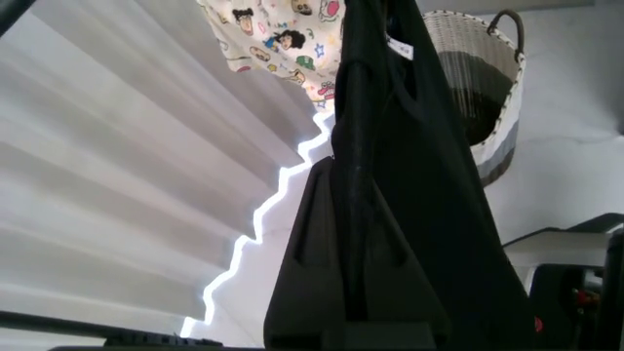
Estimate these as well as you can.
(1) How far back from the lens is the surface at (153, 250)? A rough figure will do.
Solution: 122 centimeters.
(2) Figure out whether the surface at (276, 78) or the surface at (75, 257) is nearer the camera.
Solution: The surface at (75, 257).
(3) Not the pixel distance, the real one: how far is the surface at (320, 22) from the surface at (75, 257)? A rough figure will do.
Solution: 106 centimeters.
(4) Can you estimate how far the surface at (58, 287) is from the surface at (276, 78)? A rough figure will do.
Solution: 109 centimeters.
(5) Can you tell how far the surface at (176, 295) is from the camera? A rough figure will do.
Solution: 134 centimeters.
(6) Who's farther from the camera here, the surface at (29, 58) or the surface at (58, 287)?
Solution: The surface at (58, 287).
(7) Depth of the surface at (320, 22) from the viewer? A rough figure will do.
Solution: 63 centimeters.
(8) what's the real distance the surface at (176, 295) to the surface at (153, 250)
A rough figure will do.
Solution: 26 centimeters.
